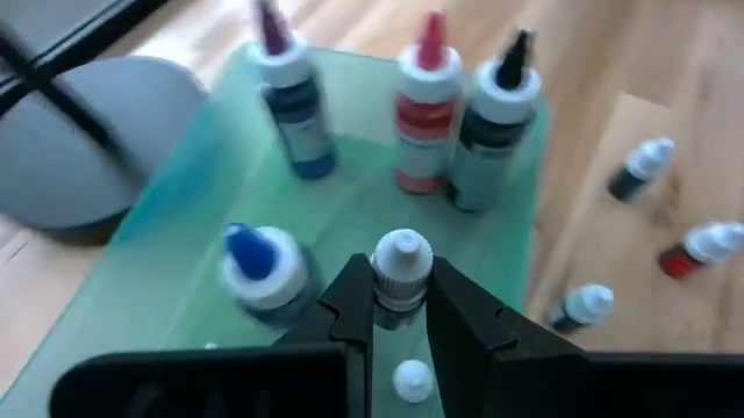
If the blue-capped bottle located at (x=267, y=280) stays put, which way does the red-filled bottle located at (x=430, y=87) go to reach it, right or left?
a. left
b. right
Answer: a
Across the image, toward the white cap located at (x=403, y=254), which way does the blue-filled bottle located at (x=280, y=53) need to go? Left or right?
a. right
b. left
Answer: a
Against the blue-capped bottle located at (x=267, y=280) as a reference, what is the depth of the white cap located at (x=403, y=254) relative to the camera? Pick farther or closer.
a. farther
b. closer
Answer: b
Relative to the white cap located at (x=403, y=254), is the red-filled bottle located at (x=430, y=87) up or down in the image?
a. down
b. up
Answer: b
